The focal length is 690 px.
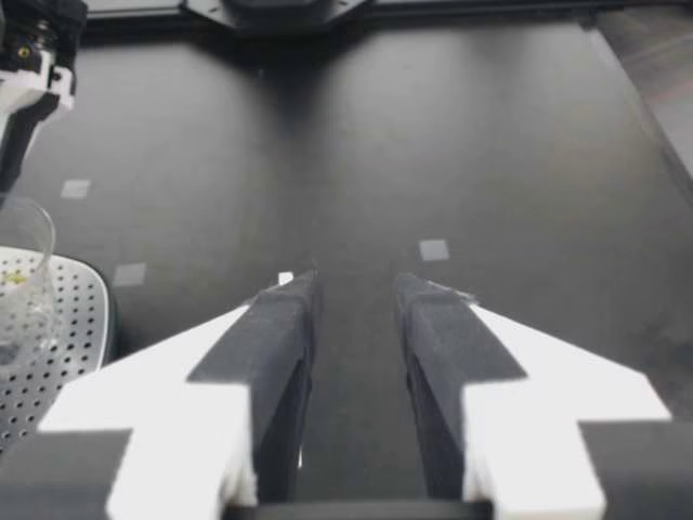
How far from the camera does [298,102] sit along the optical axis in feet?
1.928

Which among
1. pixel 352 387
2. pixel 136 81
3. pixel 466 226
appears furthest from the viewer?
pixel 136 81

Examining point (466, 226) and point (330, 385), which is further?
point (466, 226)

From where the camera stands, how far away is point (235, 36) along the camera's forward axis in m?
0.640

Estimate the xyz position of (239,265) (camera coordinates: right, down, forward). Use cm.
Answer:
(-8.7, 0.7, 46.9)

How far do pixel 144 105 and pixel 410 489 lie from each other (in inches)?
15.47

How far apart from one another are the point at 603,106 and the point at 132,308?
41.1cm

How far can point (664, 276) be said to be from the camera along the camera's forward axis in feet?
1.524

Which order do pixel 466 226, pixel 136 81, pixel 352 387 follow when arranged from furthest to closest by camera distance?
1. pixel 136 81
2. pixel 466 226
3. pixel 352 387

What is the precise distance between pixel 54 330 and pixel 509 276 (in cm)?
28.5

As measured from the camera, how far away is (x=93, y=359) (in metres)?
0.382

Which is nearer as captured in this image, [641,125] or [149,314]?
[149,314]

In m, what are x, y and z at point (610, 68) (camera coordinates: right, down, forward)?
(0.218, -0.169, 0.622)

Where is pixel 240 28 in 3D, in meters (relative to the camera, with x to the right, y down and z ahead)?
(-0.115, -0.206, 0.624)

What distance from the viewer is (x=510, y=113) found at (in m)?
0.579

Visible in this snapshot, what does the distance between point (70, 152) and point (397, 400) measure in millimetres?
333

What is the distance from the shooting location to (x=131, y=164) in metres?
0.535

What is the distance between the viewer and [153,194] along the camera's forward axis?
0.514 m

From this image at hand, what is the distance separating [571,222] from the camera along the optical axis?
49.7 cm

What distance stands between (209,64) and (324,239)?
9.48 inches

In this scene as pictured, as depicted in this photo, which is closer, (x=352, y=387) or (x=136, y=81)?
(x=352, y=387)

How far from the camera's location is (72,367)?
1.246 feet

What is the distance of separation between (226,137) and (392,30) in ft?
0.689
